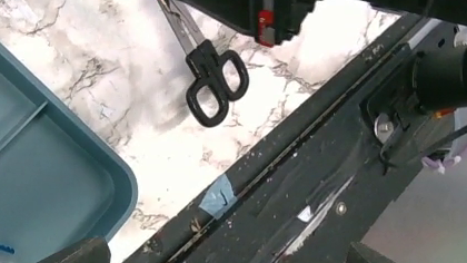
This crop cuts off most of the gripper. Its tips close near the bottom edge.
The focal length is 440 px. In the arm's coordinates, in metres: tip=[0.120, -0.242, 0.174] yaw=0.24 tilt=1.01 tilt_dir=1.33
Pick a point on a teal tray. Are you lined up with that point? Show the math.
Teal tray: pixel (31, 182)
Where the gripper would land if it went straight down: (82, 222)
Error right in the picture ≈ -0.030 m
Error up in the picture ≈ 0.025 m
Picture right, in the arm's axes = (cos(yaw), sin(yaw)) = (cos(0.24), sin(0.24)) = (0.971, 0.238)
Picture up, in the arm's axes = (-sin(yaw), cos(yaw)) = (-0.238, 0.971)
Move = error right × picture right + error up × picture up = -0.030 × (0.971, 0.238) + 0.025 × (-0.238, 0.971) = (-0.035, 0.017) m
Goal = tip + move = (0.120, -0.242) + (-0.035, 0.017) = (0.085, -0.225) m
Distance to move = √((-0.035)² + 0.017²) = 0.039 m
Lined up (within 0.02 m)? 0.039 ≥ 0.02, so no
